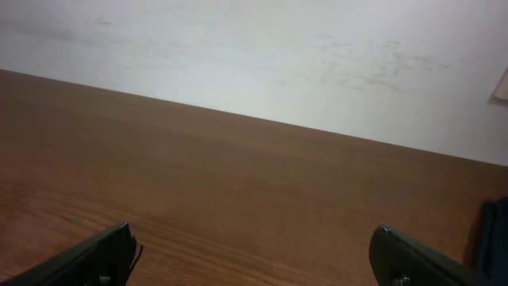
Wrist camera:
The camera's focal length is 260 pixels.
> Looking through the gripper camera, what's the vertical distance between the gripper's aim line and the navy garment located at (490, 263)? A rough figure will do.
184 millimetres down relative to the gripper axis.
